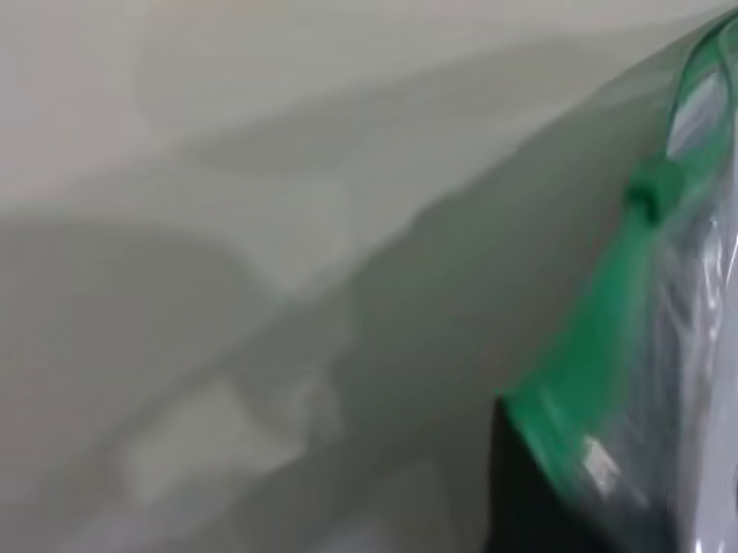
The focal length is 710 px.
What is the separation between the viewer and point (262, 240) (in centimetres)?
13.3

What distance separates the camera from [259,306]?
129 mm

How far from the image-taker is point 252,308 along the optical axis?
0.128 metres

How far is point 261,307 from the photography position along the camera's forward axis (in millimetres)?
130

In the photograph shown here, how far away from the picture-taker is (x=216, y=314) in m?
0.125
